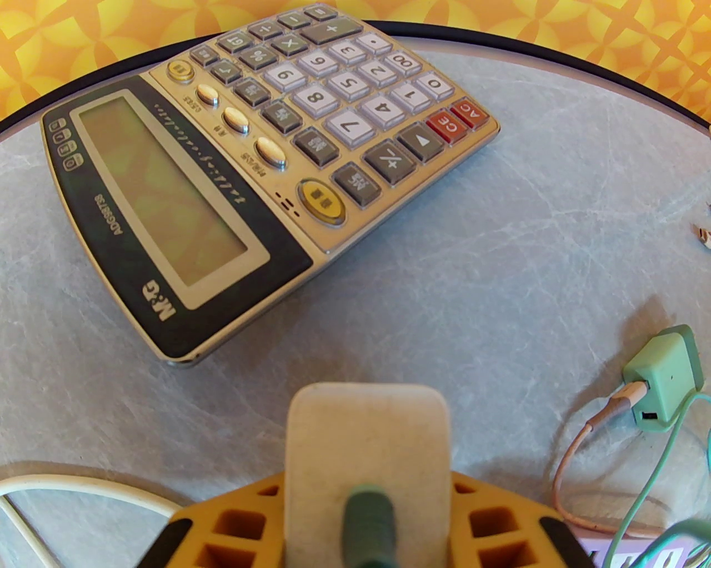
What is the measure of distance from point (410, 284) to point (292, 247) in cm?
5.3

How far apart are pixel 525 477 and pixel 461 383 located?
0.177 ft

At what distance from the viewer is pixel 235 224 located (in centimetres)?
11.0

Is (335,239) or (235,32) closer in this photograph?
(335,239)

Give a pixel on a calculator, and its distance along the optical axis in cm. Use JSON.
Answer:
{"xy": [266, 166], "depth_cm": 12.4}

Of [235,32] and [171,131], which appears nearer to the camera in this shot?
[171,131]

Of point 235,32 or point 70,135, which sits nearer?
point 70,135

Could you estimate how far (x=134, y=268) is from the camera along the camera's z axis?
0.300 feet

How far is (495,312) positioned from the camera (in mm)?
148

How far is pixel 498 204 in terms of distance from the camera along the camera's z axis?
160 mm

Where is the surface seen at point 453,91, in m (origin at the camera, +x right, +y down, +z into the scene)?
(0.047, -0.101, 0.156)

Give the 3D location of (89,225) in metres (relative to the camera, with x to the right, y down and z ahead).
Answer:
(-0.083, -0.023, 0.091)

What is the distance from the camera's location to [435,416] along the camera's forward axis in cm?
6.5

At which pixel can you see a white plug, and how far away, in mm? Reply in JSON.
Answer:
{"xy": [366, 444], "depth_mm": 63}

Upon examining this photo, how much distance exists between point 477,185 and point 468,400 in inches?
3.79

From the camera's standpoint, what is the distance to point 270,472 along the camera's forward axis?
0.407 feet

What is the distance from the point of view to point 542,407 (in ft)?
0.462

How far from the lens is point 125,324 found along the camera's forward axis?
130mm

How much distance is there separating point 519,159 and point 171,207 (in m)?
0.162
